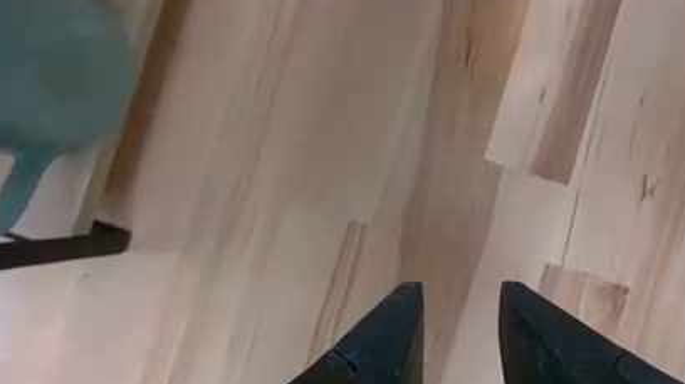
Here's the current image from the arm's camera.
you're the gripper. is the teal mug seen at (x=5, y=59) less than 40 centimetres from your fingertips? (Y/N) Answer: Y
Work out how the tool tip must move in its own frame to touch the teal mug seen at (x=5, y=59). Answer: left: 13.0 centimetres, up: 4.4 centimetres, forward: 6.5 centimetres
